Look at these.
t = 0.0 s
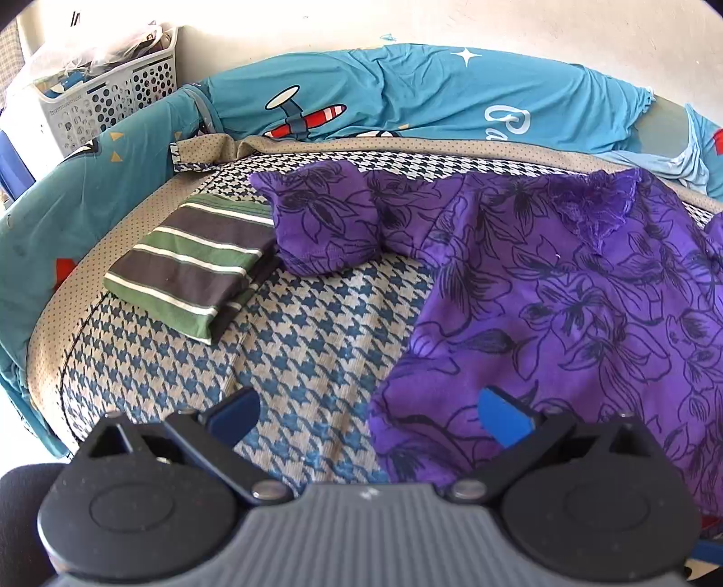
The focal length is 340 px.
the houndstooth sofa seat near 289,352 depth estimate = 260 mm
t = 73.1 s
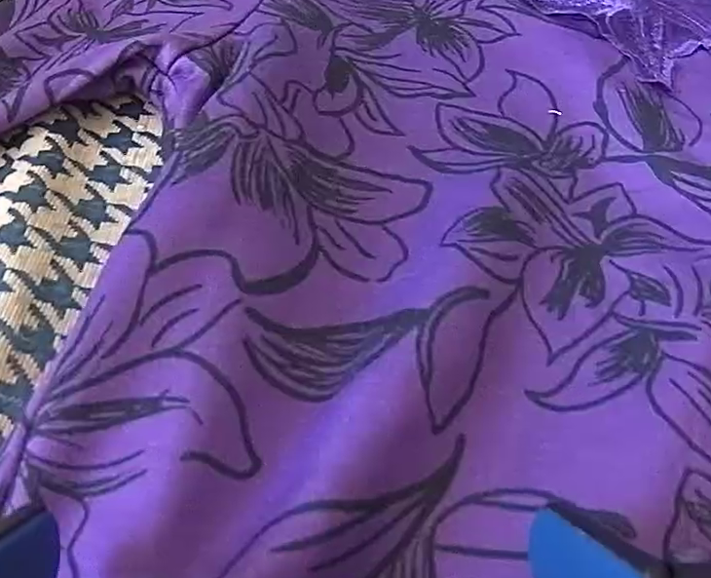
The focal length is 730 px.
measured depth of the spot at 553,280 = 222 mm
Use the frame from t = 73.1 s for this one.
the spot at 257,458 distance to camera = 170 mm
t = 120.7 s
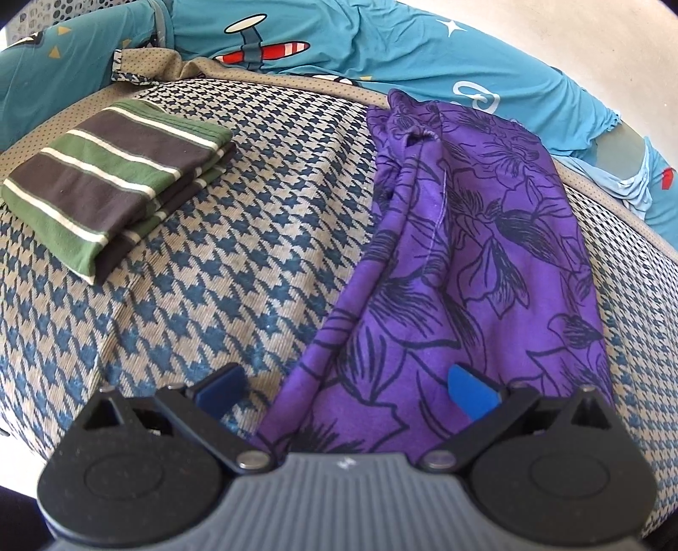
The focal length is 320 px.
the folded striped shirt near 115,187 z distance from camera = 176 mm
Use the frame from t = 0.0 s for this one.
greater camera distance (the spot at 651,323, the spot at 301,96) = The spot at 301,96
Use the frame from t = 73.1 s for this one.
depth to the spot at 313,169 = 246 mm
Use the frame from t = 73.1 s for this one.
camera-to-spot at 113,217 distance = 250 mm
